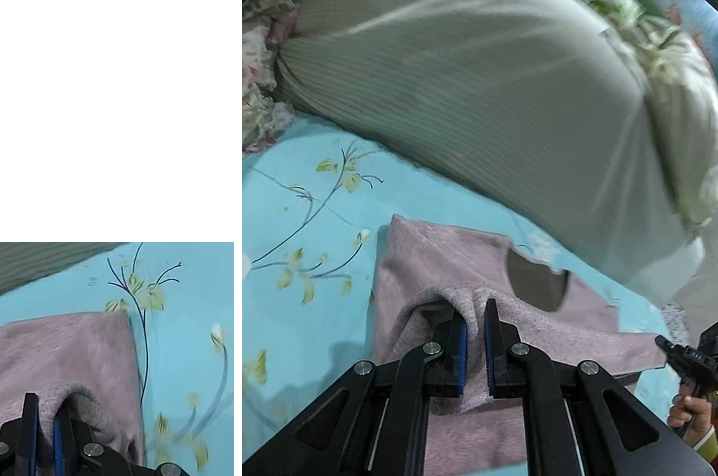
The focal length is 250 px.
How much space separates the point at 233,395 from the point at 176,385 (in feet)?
0.167

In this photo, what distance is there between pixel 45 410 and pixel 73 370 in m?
0.101

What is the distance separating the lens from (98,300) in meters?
0.269

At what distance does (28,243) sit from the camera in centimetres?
26.1

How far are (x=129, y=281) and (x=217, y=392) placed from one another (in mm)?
148

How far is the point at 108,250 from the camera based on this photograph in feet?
0.942

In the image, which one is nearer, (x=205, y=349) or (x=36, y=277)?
(x=205, y=349)

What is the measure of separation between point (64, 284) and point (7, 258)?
0.269ft

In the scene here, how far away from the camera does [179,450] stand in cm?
18.6

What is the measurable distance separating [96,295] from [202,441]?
186 mm

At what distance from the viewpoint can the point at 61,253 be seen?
0.933ft

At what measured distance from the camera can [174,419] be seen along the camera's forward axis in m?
0.197

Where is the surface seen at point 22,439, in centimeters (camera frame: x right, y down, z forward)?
(-3.1, 2.9, 7.9)

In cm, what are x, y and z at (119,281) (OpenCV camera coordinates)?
(0.5, -8.4, 26.8)

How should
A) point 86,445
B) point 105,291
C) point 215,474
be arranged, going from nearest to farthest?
point 86,445
point 215,474
point 105,291

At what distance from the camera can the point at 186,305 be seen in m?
0.230

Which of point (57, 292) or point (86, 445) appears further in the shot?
point (57, 292)

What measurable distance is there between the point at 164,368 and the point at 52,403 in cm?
13.5

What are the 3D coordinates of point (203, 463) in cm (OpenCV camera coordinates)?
(7.1, 7.9, 17.5)

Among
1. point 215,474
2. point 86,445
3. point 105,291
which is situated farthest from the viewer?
point 105,291

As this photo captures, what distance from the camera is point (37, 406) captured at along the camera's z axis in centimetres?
9.9

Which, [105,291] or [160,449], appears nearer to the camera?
[160,449]

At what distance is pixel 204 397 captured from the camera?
19.3cm
